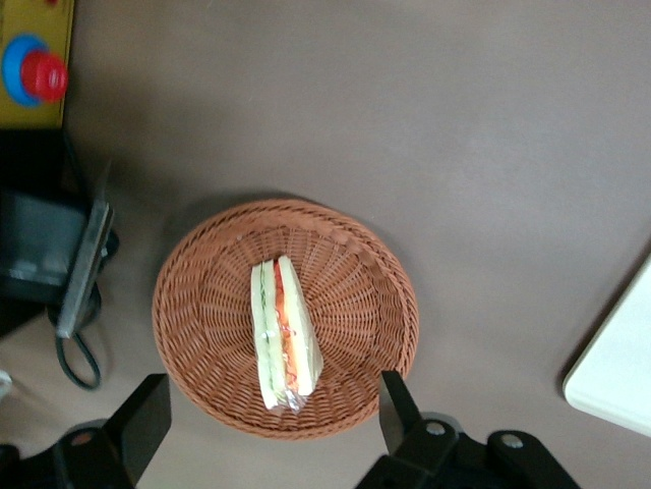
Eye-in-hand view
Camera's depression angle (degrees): 73 deg
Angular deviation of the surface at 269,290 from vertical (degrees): 40 deg
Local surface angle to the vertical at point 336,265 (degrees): 85 deg
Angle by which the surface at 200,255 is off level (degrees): 62 deg
